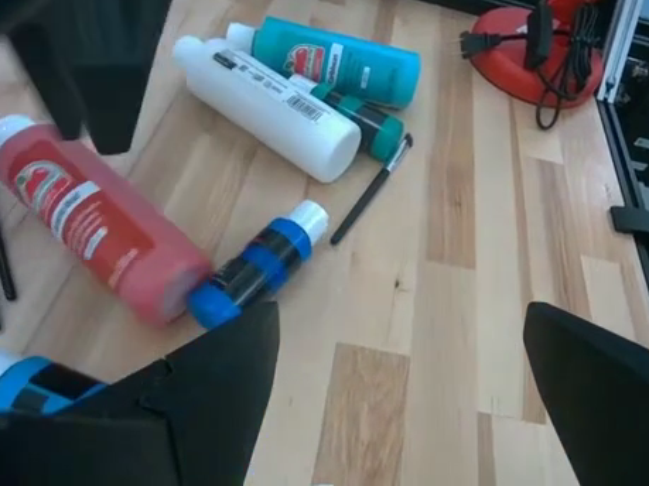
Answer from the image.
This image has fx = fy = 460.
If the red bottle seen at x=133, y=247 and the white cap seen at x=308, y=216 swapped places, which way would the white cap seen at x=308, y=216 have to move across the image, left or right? left
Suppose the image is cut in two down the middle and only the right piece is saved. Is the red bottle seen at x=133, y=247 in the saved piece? no
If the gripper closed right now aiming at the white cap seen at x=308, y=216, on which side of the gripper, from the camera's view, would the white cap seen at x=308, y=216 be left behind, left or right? left
